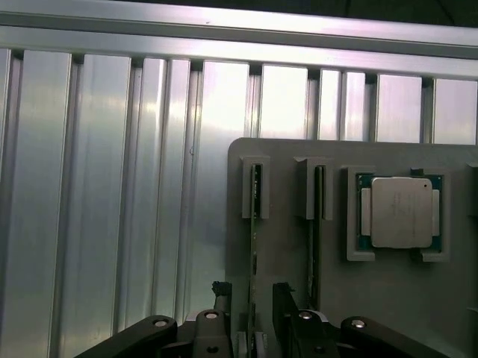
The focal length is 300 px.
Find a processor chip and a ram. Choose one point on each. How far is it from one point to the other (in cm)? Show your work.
Processor chip: at (401, 213), depth ≈ 17.5 cm
Ram: at (254, 224), depth ≈ 18.1 cm
Offset in the image plane ≈ 8.8 cm
Depth offset = 18.1 − 17.5 = 0.6 cm
Distance = √(offset in the image plane² + depth offset²) = √(8.8² + 0.6²) = 8.8 cm
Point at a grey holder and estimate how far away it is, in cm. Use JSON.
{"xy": [287, 242], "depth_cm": 18.6}
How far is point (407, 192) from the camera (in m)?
0.176
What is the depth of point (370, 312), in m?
0.186
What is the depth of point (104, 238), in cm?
19.1
